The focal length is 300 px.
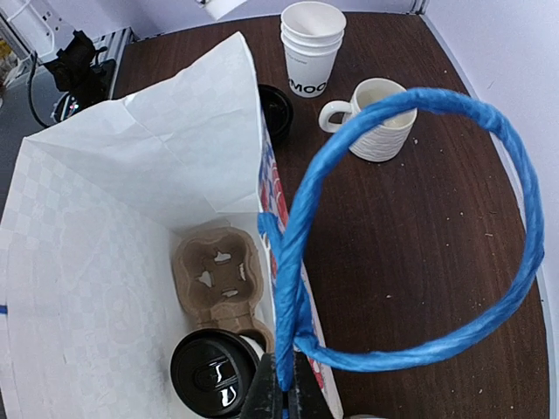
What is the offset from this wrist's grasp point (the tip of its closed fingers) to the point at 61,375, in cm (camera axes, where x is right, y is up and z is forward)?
(-13.8, -4.9, 3.3)

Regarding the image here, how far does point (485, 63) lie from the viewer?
0.45 meters

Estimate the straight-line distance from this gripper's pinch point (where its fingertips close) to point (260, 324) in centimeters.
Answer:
26.0

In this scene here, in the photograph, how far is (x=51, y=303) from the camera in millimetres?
138

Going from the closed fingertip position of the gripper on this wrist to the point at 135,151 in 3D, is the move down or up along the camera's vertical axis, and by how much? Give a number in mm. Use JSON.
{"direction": "up", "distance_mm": 92}

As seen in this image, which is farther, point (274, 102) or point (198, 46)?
point (198, 46)

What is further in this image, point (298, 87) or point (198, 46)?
point (198, 46)

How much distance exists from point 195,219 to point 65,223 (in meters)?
0.17

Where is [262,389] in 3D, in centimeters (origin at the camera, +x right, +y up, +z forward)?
(-0.6, -4.8, 6.8)

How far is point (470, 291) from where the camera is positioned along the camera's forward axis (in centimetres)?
36.7

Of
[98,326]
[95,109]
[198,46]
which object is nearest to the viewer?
[95,109]

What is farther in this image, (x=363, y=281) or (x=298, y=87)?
(x=298, y=87)

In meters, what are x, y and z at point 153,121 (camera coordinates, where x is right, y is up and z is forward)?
(-0.078, 0.051, 0.160)

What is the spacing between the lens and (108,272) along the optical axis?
20.9 centimetres

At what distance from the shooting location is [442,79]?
1.631ft

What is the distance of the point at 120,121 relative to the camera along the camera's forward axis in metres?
0.15

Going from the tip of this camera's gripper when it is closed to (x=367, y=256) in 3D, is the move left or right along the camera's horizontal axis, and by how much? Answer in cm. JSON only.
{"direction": "right", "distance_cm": 11.1}

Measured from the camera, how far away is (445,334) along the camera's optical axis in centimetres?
34.9

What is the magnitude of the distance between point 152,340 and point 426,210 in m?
0.40

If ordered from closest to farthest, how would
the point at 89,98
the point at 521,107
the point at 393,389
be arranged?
the point at 393,389 → the point at 521,107 → the point at 89,98

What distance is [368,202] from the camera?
0.41m

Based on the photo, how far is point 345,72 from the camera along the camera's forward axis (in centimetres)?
49.4

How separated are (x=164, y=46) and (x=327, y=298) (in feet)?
1.87

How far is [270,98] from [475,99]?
16.56 inches

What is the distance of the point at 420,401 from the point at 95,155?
18.17 inches

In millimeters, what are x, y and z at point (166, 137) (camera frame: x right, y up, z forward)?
(-76, 45, 178)

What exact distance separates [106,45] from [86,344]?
665mm
